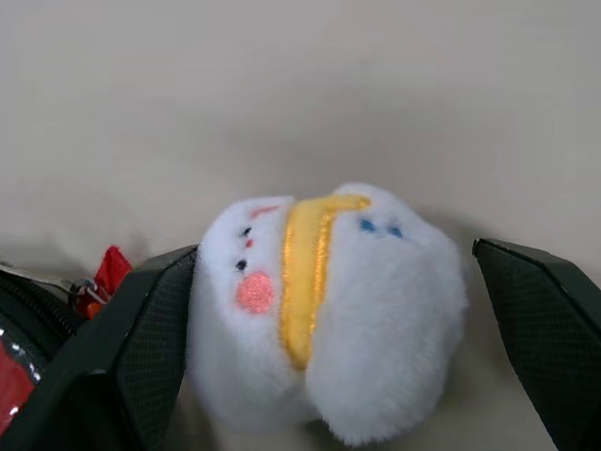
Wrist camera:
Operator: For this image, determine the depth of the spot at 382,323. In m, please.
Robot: 0.07 metres.
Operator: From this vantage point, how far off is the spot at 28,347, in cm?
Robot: 10 centimetres.
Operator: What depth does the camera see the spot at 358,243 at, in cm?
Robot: 8 centimetres.
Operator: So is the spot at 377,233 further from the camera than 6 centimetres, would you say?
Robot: Yes.
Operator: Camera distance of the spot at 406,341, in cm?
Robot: 7 centimetres.
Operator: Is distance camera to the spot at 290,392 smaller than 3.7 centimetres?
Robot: No.
